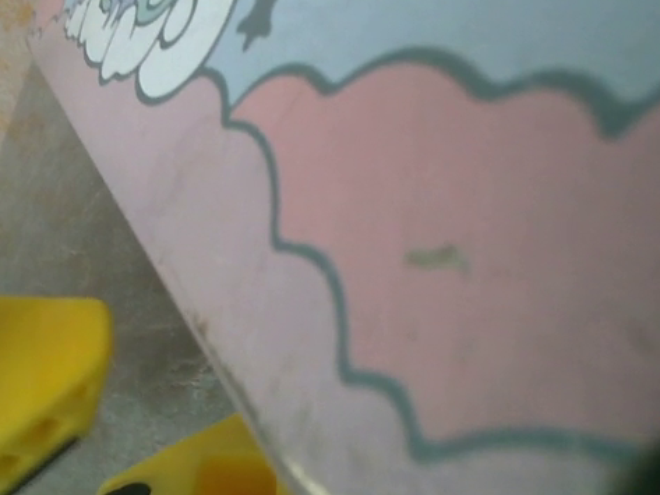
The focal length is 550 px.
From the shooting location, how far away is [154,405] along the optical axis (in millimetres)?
188

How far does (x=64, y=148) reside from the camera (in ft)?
1.237

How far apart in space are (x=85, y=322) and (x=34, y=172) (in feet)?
1.172

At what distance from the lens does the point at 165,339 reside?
19.4cm

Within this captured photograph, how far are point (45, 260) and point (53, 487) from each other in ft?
0.499

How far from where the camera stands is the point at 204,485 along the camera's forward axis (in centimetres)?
7.1

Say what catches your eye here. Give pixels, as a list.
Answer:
- tin (491, 236)

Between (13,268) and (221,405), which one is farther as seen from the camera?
(13,268)

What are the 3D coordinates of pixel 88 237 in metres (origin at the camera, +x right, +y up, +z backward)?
(-0.128, 0.005, -0.285)

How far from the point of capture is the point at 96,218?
0.285m

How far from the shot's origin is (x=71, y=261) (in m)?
0.296

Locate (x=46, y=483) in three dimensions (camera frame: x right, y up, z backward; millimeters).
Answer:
(-122, -101, -235)

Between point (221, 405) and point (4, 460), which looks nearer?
point (4, 460)

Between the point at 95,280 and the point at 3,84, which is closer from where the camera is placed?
the point at 95,280

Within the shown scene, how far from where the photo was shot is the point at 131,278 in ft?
0.754

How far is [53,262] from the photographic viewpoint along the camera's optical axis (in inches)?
12.56

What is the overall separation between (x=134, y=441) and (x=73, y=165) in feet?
0.734
